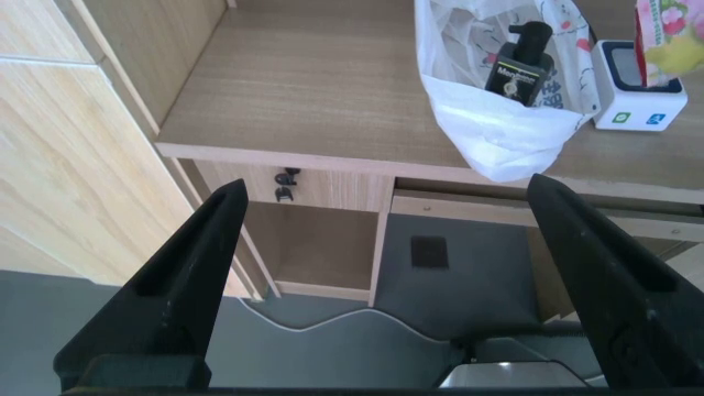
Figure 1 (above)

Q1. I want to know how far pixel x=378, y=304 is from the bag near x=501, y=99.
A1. approximately 83.9 centimetres

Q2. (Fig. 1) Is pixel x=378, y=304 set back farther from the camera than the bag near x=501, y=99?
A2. yep

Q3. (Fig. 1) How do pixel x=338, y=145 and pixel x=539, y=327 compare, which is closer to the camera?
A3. pixel x=338, y=145

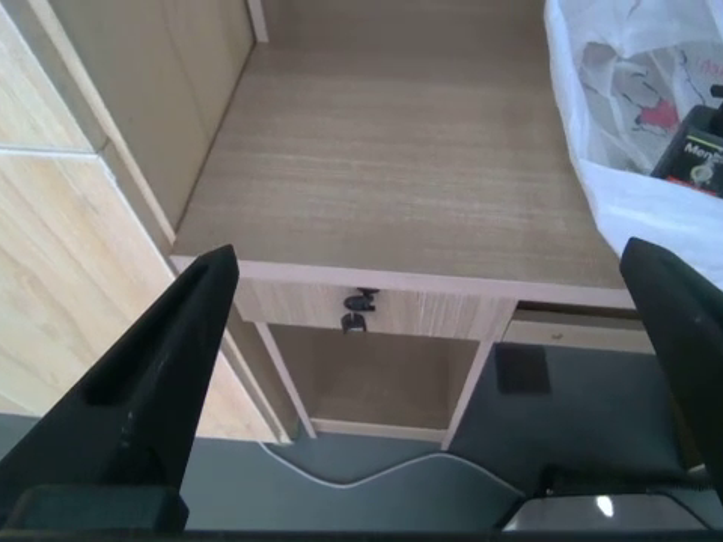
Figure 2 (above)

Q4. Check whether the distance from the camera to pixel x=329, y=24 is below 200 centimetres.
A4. yep

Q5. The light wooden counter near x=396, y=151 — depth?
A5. approximately 50.9 centimetres

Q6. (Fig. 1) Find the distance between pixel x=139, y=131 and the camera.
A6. approximately 45.6 centimetres

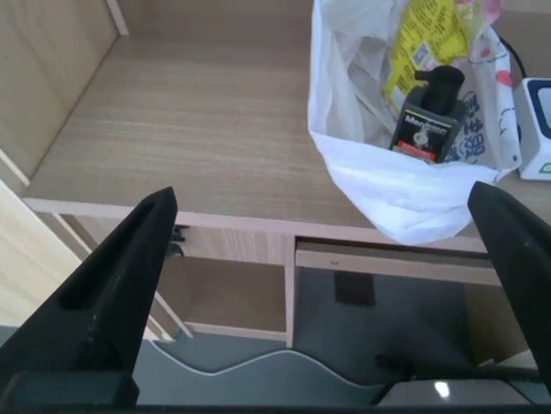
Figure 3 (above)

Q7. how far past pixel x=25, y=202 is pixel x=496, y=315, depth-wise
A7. approximately 45.6 centimetres

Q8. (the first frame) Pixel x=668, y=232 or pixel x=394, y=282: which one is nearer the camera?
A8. pixel x=668, y=232

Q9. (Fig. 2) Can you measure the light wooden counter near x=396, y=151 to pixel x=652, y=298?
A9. approximately 41.8 centimetres

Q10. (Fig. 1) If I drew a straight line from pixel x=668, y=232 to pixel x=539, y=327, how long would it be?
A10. approximately 60.5 centimetres

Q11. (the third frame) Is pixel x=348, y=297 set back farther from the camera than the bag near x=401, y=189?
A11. yep

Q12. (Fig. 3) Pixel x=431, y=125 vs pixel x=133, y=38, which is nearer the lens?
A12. pixel x=431, y=125

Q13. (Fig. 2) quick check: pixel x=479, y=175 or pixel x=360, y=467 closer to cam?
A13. pixel x=479, y=175

